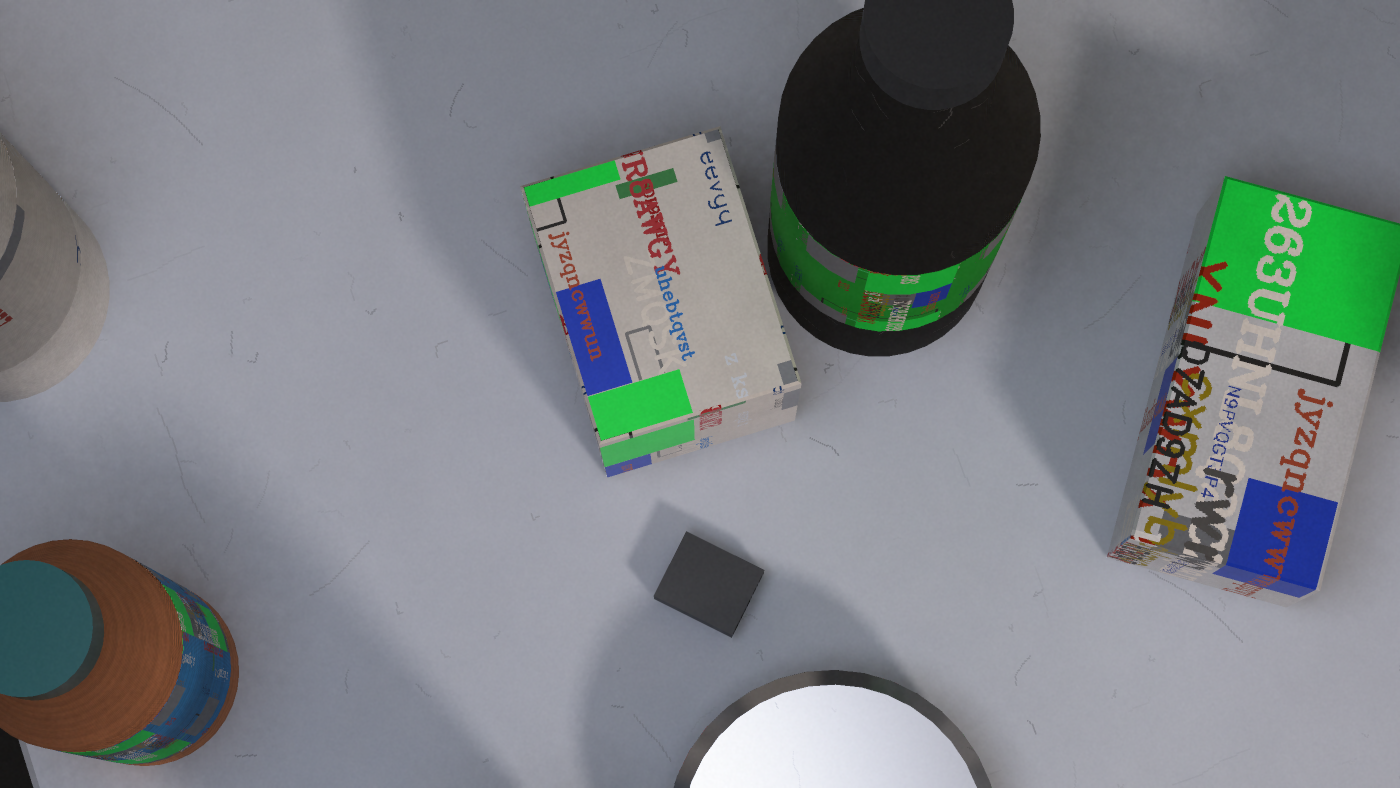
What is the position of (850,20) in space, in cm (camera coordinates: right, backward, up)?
(3.4, -70.5, 8.4)

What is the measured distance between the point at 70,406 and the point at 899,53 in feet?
1.031

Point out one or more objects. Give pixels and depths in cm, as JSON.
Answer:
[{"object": "bottle", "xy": [109, 656], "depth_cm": 70.4}]

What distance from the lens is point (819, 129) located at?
690 mm

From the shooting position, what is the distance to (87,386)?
0.844m

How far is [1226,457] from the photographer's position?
0.791 m

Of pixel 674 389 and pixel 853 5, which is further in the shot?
pixel 853 5

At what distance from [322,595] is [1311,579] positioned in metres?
0.259

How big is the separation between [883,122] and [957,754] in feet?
0.667

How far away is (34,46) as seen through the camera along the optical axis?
85.9 centimetres

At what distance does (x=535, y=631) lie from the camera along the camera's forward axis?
2.735 feet

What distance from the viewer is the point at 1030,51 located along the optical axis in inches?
33.76

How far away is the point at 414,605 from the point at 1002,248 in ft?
0.609

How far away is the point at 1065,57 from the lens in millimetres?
857

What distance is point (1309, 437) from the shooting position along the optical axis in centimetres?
79.2

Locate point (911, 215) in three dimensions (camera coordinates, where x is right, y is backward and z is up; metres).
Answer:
(0.047, -0.693, 0.040)

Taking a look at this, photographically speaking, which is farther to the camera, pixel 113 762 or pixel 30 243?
pixel 113 762

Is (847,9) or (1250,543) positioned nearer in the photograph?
(1250,543)
